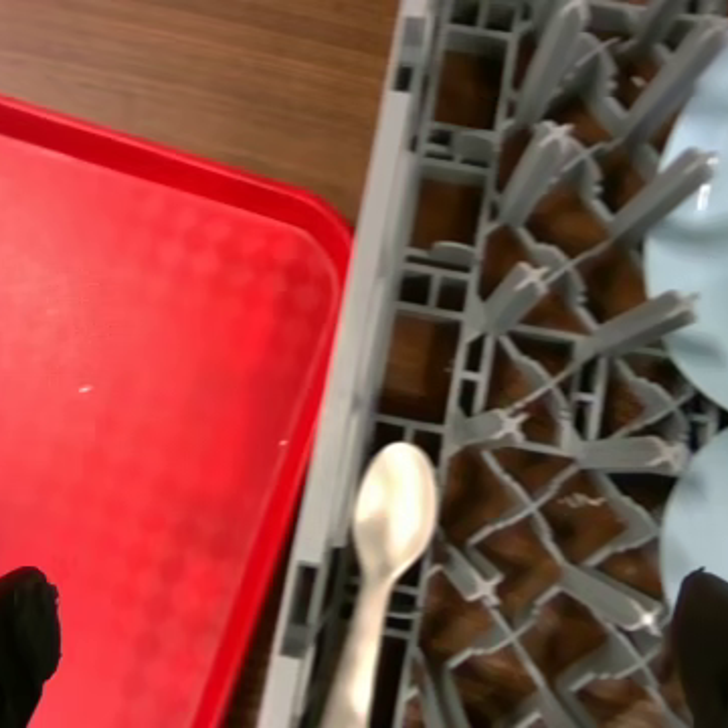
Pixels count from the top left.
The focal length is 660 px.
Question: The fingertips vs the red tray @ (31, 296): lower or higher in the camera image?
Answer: lower

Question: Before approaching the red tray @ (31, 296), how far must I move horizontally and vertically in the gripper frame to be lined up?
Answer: left 16.5 cm, down 3.3 cm

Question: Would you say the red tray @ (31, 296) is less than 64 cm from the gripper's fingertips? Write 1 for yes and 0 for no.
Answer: 1

